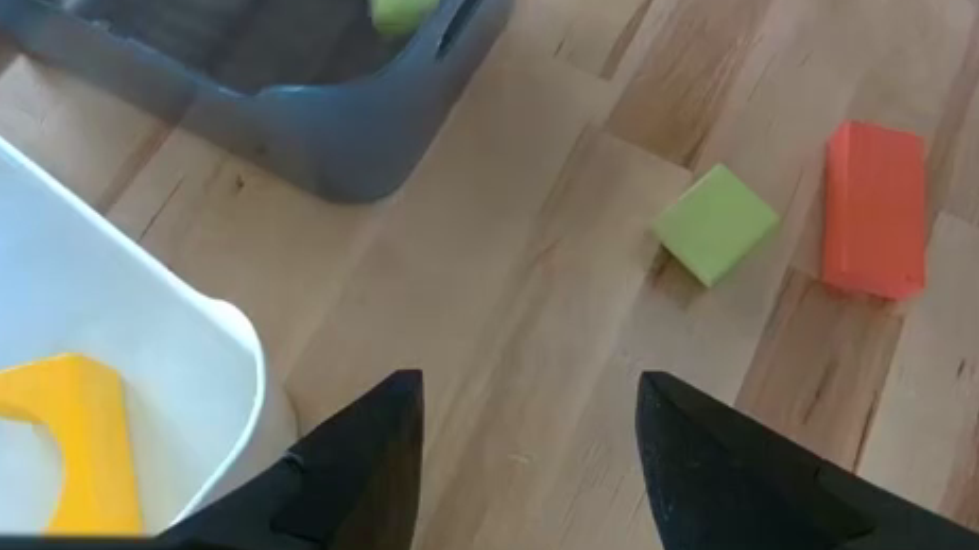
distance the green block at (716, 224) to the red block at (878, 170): 67 mm
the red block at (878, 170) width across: 33 mm
